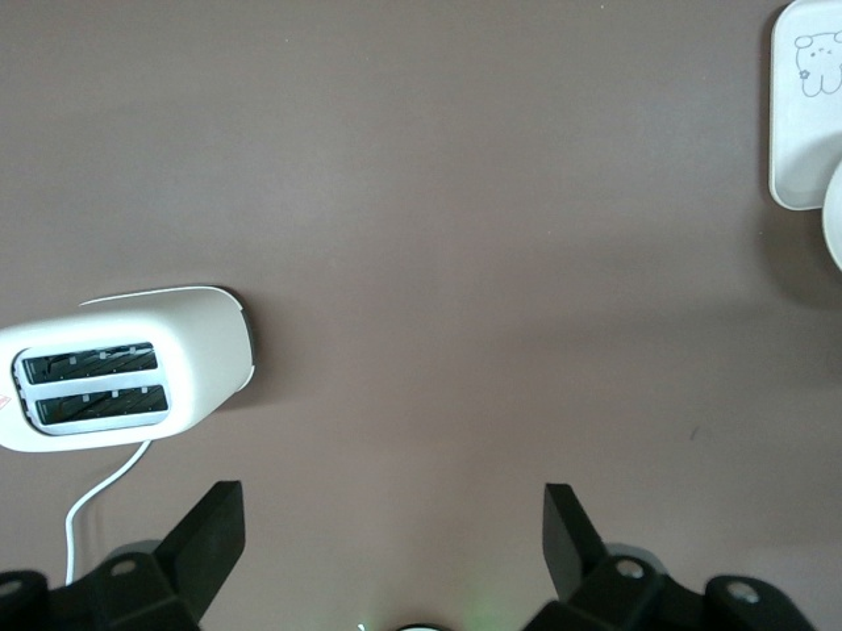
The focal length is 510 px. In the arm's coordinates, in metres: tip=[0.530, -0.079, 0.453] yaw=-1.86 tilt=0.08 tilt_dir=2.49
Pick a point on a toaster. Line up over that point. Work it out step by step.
Toaster: at (125, 372)
Where the gripper would land: (427, 311)
Error right in the image ≈ -0.289 m
Error up in the image ≈ -0.034 m
Image right, in the arm's axes = (cos(yaw), sin(yaw)) = (cos(-1.86), sin(-1.86)) = (-0.285, -0.958)
Image up, in the arm's axes = (-sin(yaw), cos(yaw)) = (0.958, -0.285)
Move = error right × image right + error up × image up = -0.289 × (-0.285, -0.958) + (-0.034) × (0.958, -0.285) = (0.050, 0.287) m
Goal = tip + move = (0.530, -0.079) + (0.050, 0.287) = (0.580, 0.208) m
Distance to move = √(0.050² + 0.287²) = 0.291 m
Lined up before the move (within 0.02 m)? 0.291 ≥ 0.02, so no
